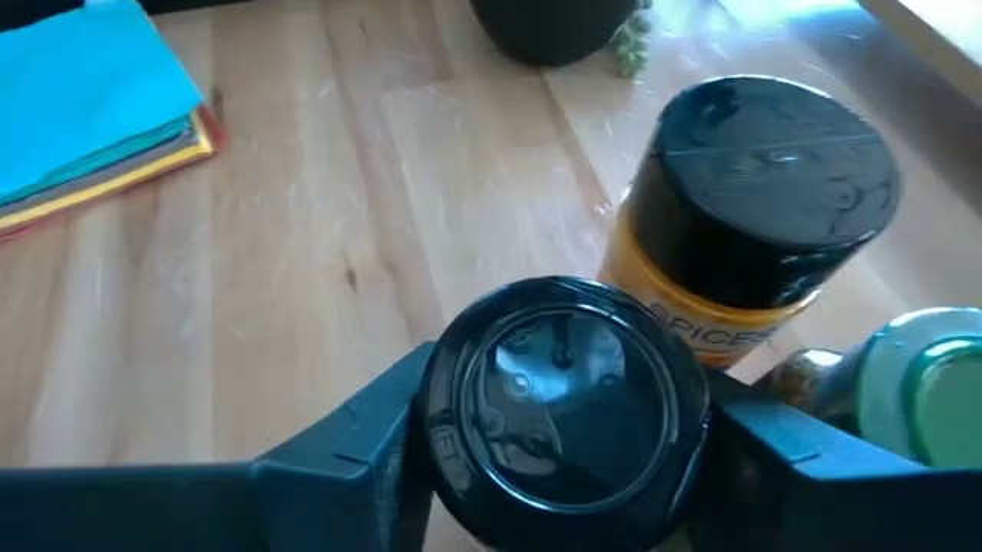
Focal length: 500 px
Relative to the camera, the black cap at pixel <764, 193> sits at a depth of 9 centimetres.
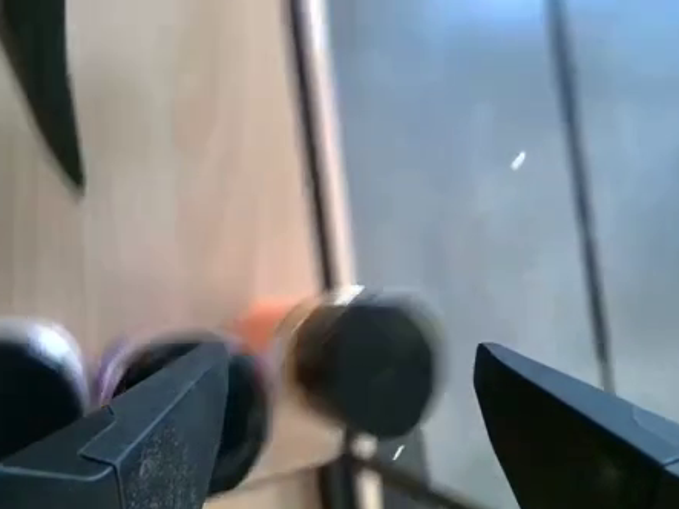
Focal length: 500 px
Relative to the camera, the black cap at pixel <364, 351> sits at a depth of 15 centimetres.
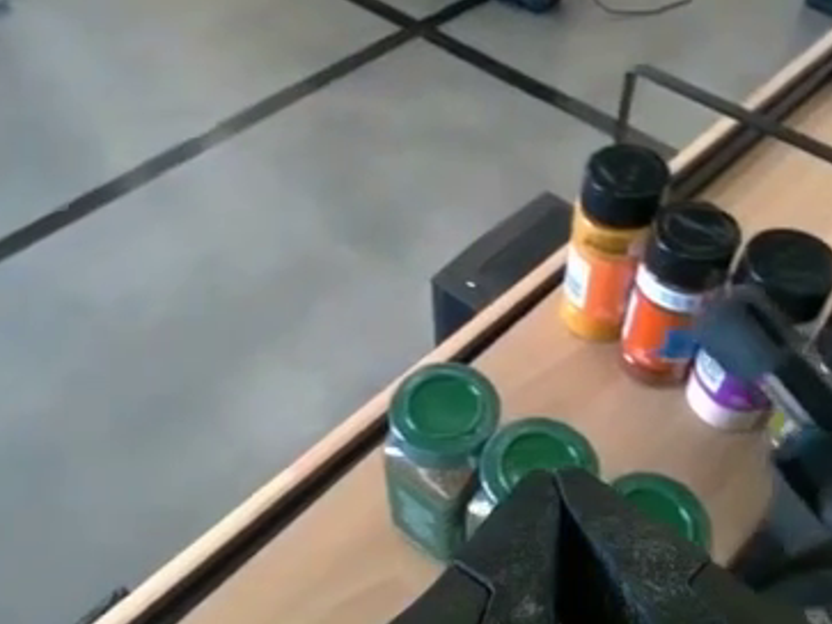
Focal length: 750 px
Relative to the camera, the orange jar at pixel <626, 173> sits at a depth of 38 centimetres.
